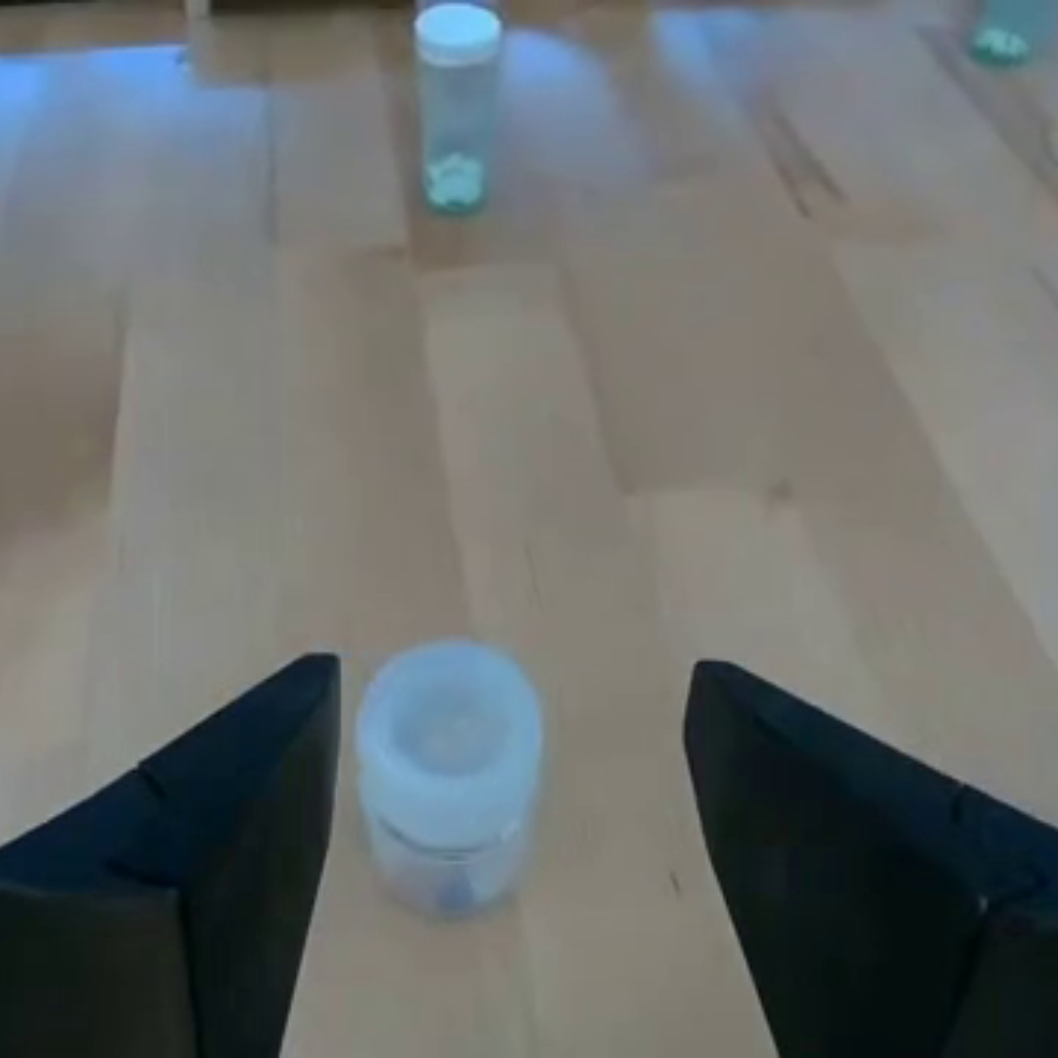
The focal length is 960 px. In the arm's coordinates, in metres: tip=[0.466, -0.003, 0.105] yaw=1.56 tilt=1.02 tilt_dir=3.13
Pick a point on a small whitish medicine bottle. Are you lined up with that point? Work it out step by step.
Small whitish medicine bottle: at (454, 703)
Going straight down, the gripper lands at: (483, 965)
Offset right in the picture ~ -0.006 m
Offset up in the picture ~ 0.028 m
Picture right, in the arm's axes = (cos(yaw), sin(yaw)) = (cos(1.56), sin(1.56)) = (0.011, 1.000)
Picture up, in the arm's axes = (-sin(yaw), cos(yaw)) = (-1.000, 0.011)
Move = offset right * picture right + offset up * picture up = -0.006 * (0.011, 1.000) + 0.028 * (-1.000, 0.011) = (-0.028, -0.006) m
Target = tip + move = (0.466, -0.003) + (-0.028, -0.006) = (0.438, -0.009) m
Length of the move = sqrt((-0.028)**2 + (-0.006)**2) = 0.029 m
Lined up (within 0.02 m)? 0.029 >= 0.02, so no
